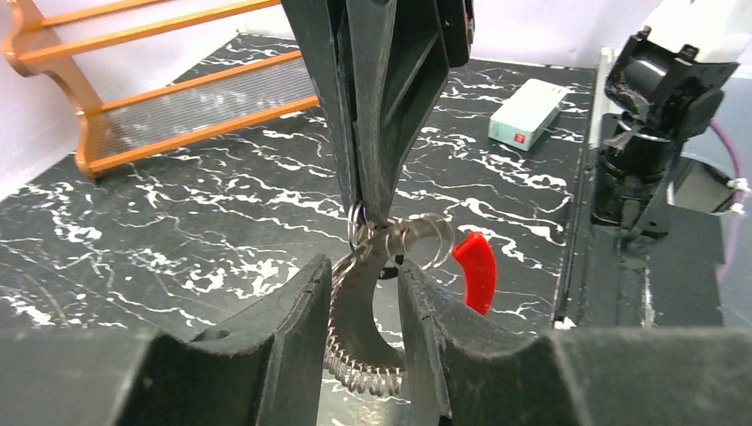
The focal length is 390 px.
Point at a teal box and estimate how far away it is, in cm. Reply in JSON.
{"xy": [526, 114], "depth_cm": 48.3}
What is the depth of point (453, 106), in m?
0.566
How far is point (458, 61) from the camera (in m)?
0.170
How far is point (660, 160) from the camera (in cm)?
38.2
